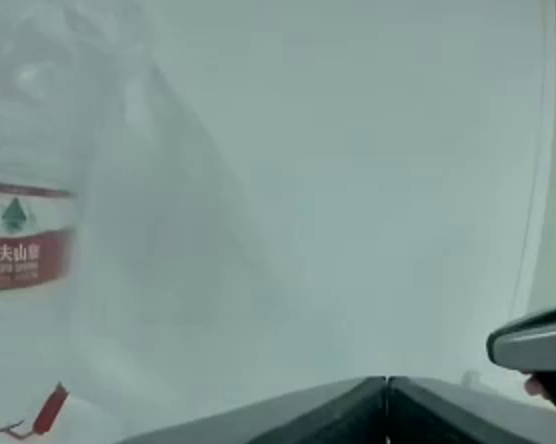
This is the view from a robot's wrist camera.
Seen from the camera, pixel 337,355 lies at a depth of 26 inches.
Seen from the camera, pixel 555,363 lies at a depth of 5 inches.
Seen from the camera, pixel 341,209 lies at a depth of 26 inches.
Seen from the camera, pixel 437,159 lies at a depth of 27 inches.
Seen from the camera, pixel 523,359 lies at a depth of 6 inches.
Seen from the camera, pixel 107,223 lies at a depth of 23 inches.
